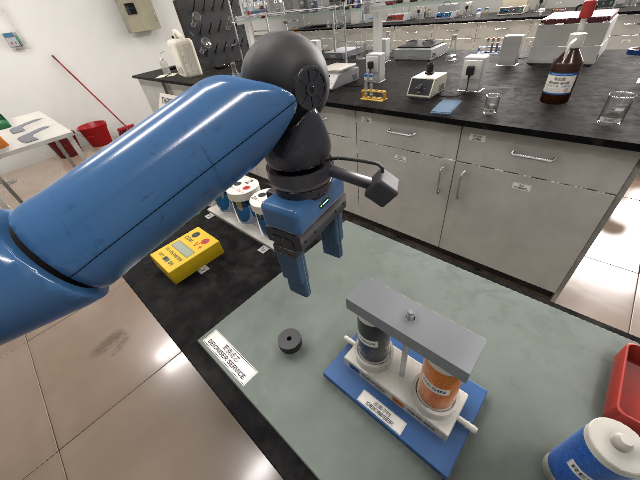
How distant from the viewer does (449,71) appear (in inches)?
73.64

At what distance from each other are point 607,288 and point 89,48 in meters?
5.999

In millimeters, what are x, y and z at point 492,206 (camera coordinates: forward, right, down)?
(1375, 815, -158)

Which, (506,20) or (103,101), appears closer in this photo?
(506,20)

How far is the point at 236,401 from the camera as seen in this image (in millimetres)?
460

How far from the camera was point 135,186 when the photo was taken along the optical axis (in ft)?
0.616

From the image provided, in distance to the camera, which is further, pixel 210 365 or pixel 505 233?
pixel 505 233

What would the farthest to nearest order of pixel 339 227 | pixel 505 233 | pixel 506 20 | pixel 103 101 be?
1. pixel 103 101
2. pixel 506 20
3. pixel 505 233
4. pixel 339 227

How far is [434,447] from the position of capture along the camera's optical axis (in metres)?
0.368

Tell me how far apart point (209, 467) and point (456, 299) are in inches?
45.75

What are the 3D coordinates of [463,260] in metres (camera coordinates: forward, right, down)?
(1.744, 0.860, 0.123)

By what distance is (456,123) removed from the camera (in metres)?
1.253

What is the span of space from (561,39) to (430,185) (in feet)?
3.641

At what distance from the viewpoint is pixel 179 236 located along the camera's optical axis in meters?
0.820

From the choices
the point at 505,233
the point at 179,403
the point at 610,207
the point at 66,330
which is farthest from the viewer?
the point at 66,330

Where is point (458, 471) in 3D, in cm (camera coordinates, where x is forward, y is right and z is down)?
(35.8, 17.1, 28.5)

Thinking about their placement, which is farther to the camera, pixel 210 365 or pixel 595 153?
pixel 595 153

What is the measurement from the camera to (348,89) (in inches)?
71.53

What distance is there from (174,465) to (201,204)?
136.3cm

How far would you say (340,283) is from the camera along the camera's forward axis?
61.0 cm

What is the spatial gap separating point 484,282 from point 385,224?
1373mm

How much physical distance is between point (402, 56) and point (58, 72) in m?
4.479

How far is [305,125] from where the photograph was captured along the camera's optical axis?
24.1 centimetres
